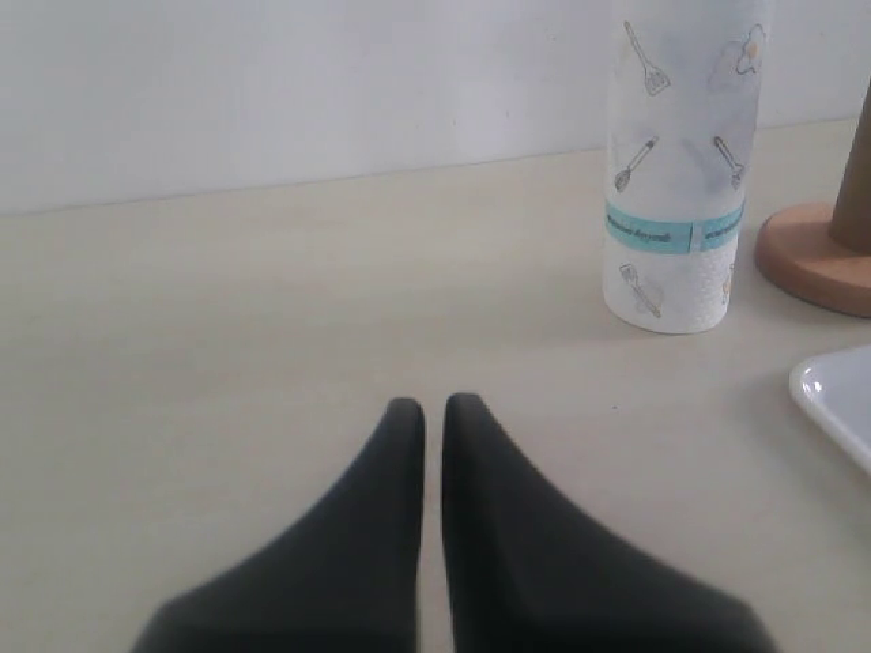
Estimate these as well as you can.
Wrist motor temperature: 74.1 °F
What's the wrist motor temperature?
The wrist motor temperature is 74.1 °F.
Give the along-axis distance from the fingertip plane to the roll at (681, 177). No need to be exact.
10 inches from the fingertips.
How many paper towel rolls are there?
There is one paper towel roll.
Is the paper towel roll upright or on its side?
It is standing upright.
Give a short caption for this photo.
Gripper over a mostly bare tabletop
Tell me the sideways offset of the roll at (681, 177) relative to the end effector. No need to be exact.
It's 5 inches to the right.
